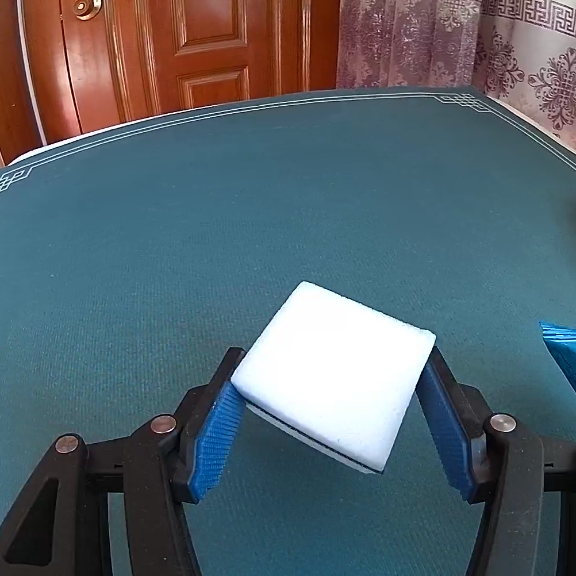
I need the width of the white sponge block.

0.049 m.

